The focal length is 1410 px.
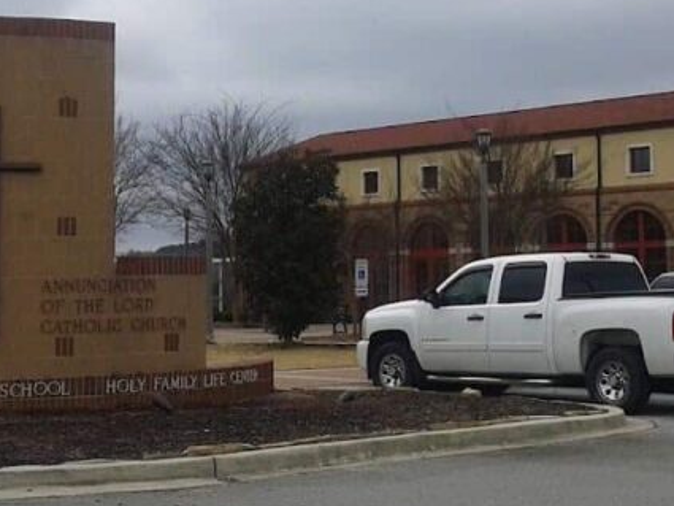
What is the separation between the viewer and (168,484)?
11065mm

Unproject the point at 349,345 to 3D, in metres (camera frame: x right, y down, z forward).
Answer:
(0.32, 2.36, 36.30)

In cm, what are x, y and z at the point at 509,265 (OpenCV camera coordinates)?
(214, 15, 1744)

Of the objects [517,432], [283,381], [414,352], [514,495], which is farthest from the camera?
[283,381]

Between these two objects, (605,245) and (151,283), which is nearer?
(151,283)

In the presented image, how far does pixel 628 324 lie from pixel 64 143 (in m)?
6.64

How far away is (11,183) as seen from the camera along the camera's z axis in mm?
14953

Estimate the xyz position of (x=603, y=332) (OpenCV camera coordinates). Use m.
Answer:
(3.08, 0.91, 16.35)

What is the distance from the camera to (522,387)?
20579 mm

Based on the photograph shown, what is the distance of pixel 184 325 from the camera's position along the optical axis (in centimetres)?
1599

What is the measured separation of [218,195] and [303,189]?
17930 mm

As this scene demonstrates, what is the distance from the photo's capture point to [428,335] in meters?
18.1

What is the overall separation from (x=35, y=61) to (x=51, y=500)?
6263mm

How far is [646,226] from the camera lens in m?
58.0

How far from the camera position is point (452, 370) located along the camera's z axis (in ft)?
58.7

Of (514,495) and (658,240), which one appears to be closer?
(514,495)

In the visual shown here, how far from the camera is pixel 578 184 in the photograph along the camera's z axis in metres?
59.1

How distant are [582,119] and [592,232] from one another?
5.13 m

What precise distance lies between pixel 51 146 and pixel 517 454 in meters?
6.03

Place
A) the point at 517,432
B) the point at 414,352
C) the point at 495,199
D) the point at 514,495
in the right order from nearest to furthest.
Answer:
1. the point at 514,495
2. the point at 517,432
3. the point at 414,352
4. the point at 495,199

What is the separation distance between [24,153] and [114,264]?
1.61 meters

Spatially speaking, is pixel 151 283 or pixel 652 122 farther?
pixel 652 122

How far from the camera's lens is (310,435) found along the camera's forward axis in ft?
42.5
